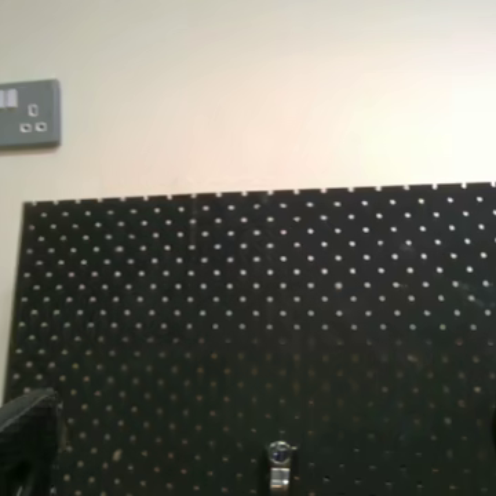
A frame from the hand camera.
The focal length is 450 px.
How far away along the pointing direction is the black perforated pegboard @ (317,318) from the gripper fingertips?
around 10.2 in
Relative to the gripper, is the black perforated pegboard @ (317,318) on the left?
no
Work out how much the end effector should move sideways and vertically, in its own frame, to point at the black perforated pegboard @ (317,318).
1.1 in right, 6.3 in down
